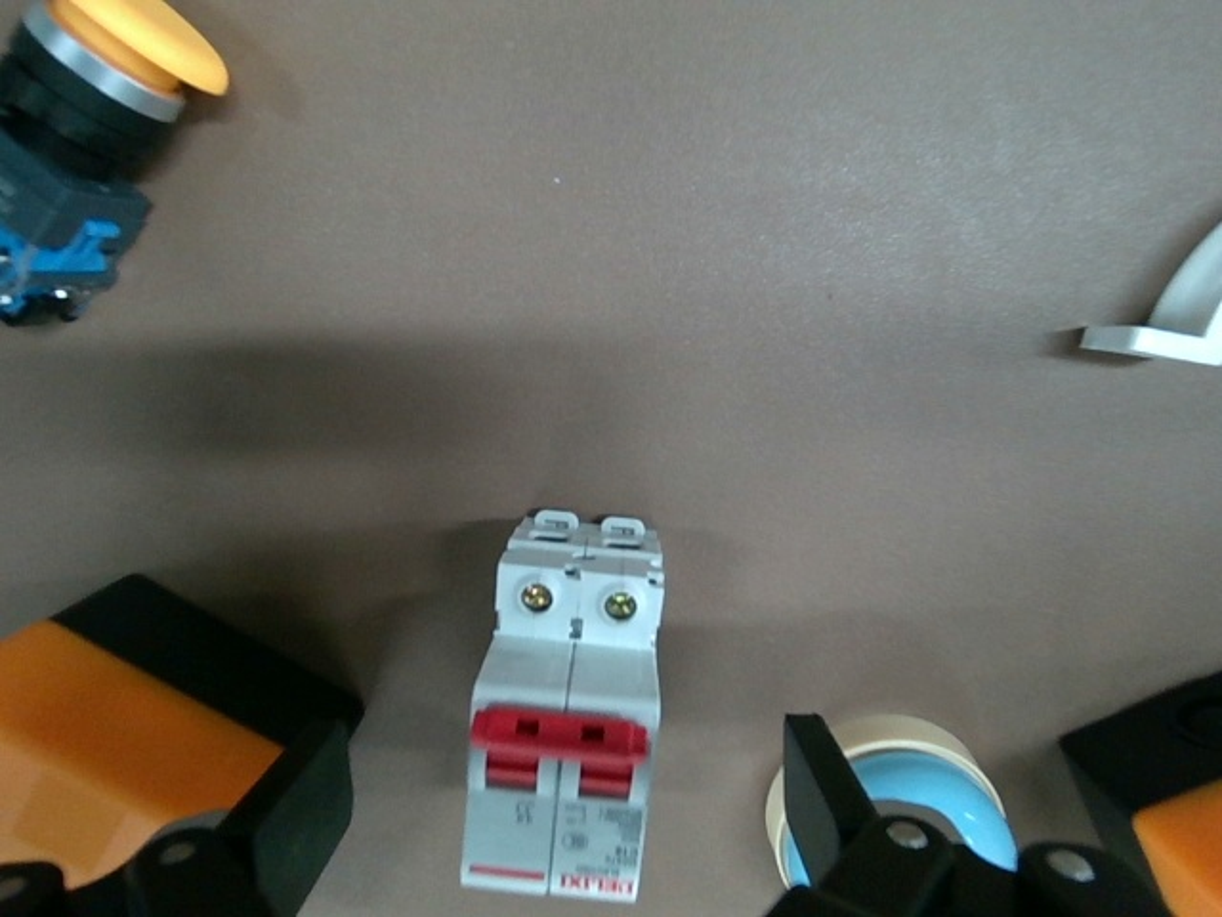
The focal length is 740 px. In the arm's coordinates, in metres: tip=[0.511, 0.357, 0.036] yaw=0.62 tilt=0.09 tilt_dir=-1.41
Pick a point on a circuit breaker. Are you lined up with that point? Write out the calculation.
Circuit breaker: pixel (568, 746)
Where the gripper would land: (566, 730)
Error right in the picture ≈ 0.004 m
Error up in the picture ≈ 0.017 m, ignoring height (the point only appears below the landing spot because of the viewpoint)
Picture right, in the arm's axes = (cos(yaw), sin(yaw)) = (cos(0.62), sin(0.62)) = (0.814, 0.581)
Picture up, in the arm's axes = (-sin(yaw), cos(yaw)) = (-0.581, 0.814)
Move = error right * picture right + error up * picture up = 0.004 * (0.814, 0.581) + 0.017 * (-0.581, 0.814) = (-0.007, 0.016) m
Goal = tip + move = (0.511, 0.357) + (-0.007, 0.016) = (0.504, 0.373) m
Distance to move = sqrt((-0.007)^2 + 0.016^2) = 0.017 m
Lined up (within 0.02 m)? 0.017 < 0.02, so yes
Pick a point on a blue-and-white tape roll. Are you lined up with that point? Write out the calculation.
Blue-and-white tape roll: pixel (900, 776)
Where the gripper would land: (566, 730)
Error right in the picture ≈ 0.082 m
Error up in the picture ≈ -0.024 m
Picture right, in the arm's axes = (cos(yaw), sin(yaw)) = (cos(0.62), sin(0.62)) = (0.814, 0.581)
Picture up, in the arm's axes = (-sin(yaw), cos(yaw)) = (-0.581, 0.814)
Move = error right * picture right + error up * picture up = 0.082 * (0.814, 0.581) + (-0.024) * (-0.581, 0.814) = (0.081, 0.028) m
Goal = tip + move = (0.511, 0.357) + (0.081, 0.028) = (0.592, 0.385) m
Distance to move = sqrt(0.081^2 + 0.028^2) = 0.086 m
Lined up (within 0.02 m)? 0.086 >= 0.02, so no
